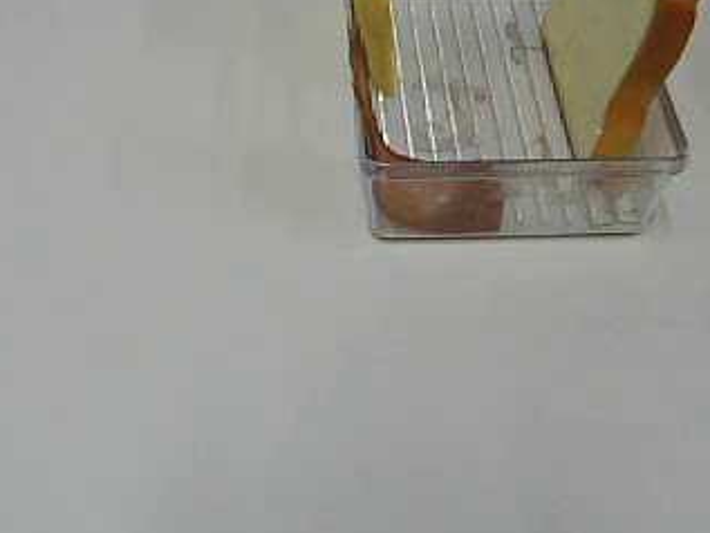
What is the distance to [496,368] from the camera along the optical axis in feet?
1.427

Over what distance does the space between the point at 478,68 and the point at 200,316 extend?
8.12 inches

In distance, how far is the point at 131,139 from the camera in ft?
1.677

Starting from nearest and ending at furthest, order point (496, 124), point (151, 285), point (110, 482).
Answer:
point (110, 482) < point (151, 285) < point (496, 124)

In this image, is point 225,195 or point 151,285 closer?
point 151,285

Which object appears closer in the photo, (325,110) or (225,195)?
(225,195)

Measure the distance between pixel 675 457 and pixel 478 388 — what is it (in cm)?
7.6

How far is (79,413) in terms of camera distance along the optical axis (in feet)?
1.349

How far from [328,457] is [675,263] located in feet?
0.590

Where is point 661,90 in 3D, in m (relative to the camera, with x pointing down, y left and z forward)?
(-0.075, -0.131, 0.477)

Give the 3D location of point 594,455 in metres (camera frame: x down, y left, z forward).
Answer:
(0.070, -0.089, 0.411)

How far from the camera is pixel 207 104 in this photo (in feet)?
1.740

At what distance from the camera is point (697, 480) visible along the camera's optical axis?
40.6cm

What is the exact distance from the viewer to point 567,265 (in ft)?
1.555

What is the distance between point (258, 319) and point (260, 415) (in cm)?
4.7

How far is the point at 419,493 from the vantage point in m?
0.396

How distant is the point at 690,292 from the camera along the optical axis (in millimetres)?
467

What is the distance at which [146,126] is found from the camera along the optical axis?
51.8 cm

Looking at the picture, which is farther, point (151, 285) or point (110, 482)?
point (151, 285)

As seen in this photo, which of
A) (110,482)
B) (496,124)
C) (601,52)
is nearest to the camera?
(110,482)

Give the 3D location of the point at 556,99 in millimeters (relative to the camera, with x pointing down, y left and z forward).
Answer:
(-81, -98, 544)

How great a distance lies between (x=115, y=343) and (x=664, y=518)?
0.709 ft
